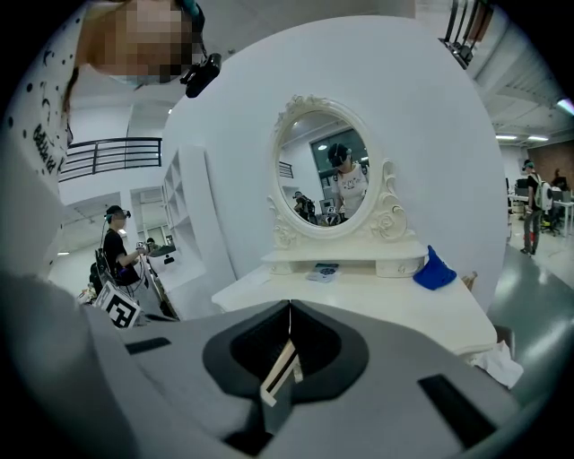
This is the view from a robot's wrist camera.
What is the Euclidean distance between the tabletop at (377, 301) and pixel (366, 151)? 55.7 centimeters
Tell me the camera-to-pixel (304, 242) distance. 70.2 centimeters
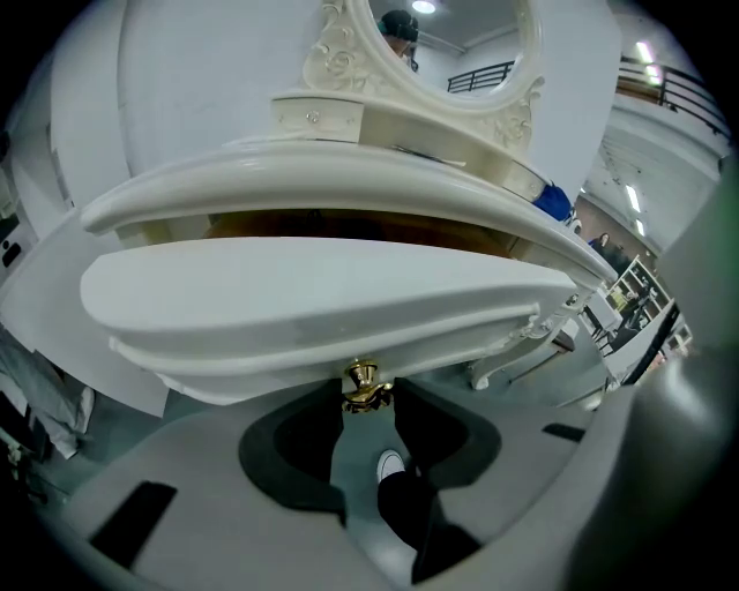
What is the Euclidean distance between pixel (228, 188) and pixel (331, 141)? 30.6 centimeters
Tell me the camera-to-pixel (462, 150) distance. 33.4 centimeters
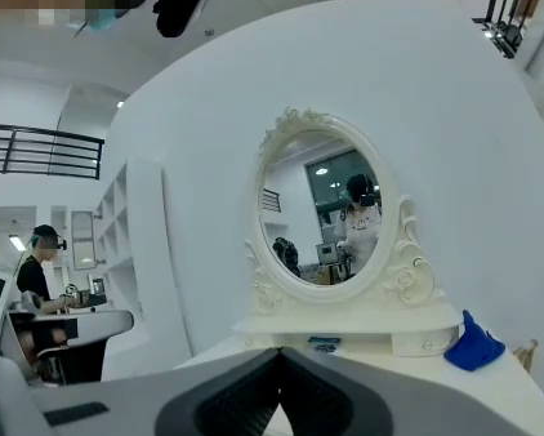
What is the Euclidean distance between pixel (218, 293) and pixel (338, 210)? 69.9 centimeters
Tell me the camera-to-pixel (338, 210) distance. 64.8 centimeters
